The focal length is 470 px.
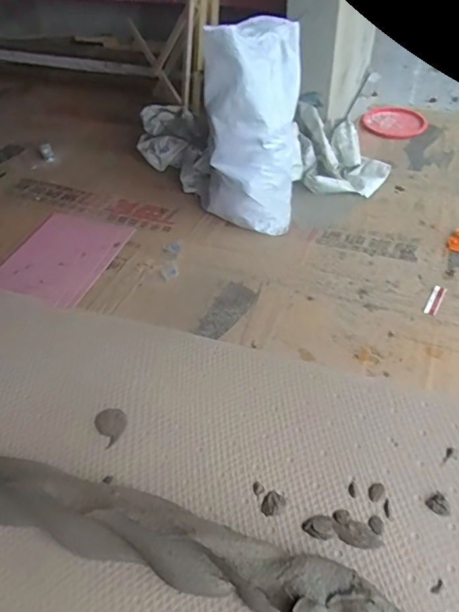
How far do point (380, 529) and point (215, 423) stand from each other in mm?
309

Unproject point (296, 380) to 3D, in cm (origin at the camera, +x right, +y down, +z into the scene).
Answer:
(12.5, 14.0, 88.8)

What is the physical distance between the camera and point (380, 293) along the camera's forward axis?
5.324 feet

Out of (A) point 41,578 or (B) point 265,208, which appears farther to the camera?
(B) point 265,208

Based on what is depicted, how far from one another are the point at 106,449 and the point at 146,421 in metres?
0.082

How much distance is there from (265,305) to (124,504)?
99.7cm

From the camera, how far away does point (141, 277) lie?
1.718 metres

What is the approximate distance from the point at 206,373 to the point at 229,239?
1.034m

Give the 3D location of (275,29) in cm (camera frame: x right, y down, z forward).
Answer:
(16.3, -98.6, 168.9)

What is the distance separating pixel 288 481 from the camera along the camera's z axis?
0.751 metres

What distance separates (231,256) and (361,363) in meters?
0.641

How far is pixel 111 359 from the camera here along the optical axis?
950 millimetres

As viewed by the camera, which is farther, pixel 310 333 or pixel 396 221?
pixel 396 221

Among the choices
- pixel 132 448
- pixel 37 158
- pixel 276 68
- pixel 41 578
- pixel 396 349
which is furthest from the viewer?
pixel 37 158

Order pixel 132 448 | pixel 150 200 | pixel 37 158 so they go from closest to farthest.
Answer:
1. pixel 132 448
2. pixel 150 200
3. pixel 37 158

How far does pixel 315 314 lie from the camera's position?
1.561m

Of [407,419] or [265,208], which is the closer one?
[407,419]

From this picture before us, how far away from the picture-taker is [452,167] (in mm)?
2245

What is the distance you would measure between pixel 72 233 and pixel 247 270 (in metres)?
0.742

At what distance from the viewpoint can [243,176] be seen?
1742mm

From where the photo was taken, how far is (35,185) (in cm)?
226.5

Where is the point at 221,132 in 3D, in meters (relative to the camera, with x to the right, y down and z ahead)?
(-0.027, -0.617, 1.690)

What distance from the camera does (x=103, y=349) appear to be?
38.26 inches
